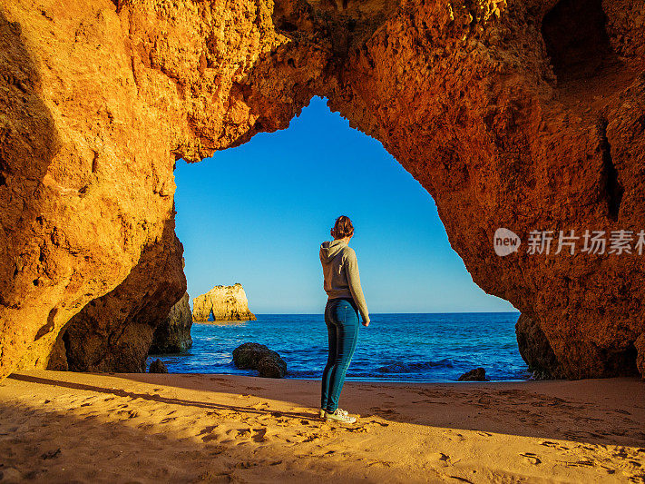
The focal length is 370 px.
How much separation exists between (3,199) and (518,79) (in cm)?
814

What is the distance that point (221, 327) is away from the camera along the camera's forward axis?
51.7 meters

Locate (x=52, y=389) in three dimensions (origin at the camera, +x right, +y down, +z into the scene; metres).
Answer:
(-3.21, 1.75, 4.47)

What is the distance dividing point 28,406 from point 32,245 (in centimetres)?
214

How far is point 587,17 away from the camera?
8109 millimetres

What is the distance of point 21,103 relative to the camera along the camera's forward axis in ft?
15.8

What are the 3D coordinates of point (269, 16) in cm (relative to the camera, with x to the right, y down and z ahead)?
(-113, -488, 804)

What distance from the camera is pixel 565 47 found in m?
8.39

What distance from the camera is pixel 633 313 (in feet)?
18.1

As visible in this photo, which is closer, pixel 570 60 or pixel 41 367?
pixel 41 367

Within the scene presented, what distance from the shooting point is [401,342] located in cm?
2671

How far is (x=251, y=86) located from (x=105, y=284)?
197 inches

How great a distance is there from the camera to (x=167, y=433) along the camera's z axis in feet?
10.2

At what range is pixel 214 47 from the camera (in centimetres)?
745

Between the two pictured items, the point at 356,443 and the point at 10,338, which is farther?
the point at 10,338

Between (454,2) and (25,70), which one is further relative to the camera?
(454,2)

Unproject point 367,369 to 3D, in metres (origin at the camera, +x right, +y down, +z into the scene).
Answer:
(1.60, 4.45, 12.90)

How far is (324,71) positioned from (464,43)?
10.8ft

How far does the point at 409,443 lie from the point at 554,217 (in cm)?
532

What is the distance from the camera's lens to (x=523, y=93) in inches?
261

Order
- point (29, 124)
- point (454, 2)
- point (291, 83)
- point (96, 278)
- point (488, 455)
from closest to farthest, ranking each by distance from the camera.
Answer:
point (488, 455)
point (29, 124)
point (96, 278)
point (454, 2)
point (291, 83)

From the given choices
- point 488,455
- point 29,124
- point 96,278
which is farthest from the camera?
point 96,278

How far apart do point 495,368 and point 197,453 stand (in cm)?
1323
